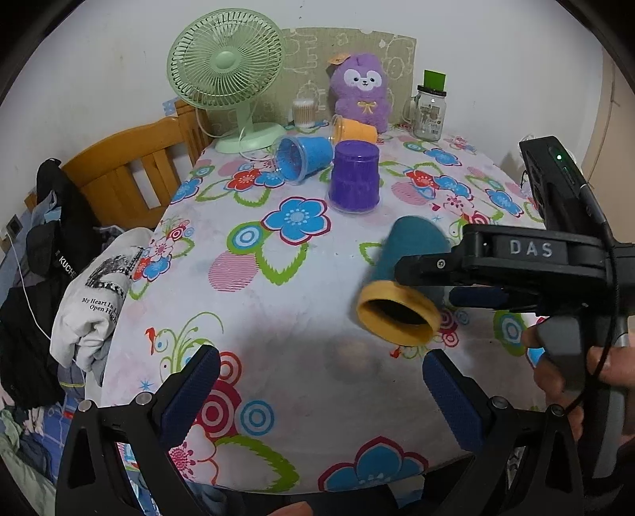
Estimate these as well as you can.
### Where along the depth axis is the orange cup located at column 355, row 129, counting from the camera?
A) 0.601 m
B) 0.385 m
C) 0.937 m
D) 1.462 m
B

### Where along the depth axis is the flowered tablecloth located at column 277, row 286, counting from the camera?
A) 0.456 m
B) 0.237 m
B

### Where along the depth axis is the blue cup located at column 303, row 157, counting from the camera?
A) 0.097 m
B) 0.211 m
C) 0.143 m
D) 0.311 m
D

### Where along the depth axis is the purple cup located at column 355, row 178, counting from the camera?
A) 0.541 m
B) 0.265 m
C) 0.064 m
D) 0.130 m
B

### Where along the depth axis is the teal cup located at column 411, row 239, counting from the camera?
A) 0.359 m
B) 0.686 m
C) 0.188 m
C

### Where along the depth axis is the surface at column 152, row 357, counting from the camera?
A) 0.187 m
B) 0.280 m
A

